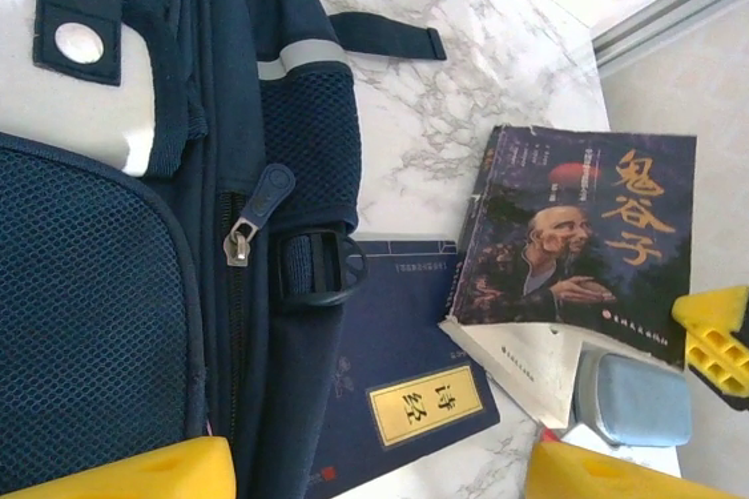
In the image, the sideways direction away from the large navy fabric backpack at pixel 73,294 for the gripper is right.
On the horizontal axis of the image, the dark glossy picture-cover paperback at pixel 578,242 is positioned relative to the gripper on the right.
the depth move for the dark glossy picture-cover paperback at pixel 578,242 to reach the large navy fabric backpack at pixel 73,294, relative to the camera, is closer
